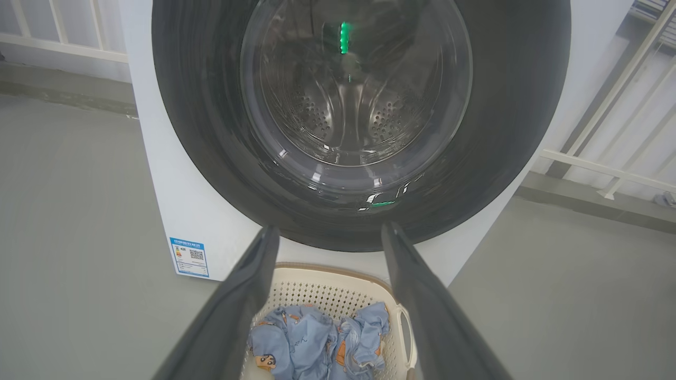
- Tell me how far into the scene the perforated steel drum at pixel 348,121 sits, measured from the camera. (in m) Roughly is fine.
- 0.40 metres.
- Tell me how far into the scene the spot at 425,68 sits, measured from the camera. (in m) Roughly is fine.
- 0.34 metres.
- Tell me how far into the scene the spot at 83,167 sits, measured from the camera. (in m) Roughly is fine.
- 0.78 metres.
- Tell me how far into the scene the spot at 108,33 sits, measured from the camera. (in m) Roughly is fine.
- 1.02 metres.
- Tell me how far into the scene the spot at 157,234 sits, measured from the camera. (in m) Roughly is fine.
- 0.64 metres.
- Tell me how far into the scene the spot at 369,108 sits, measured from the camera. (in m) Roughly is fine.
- 0.38 metres.
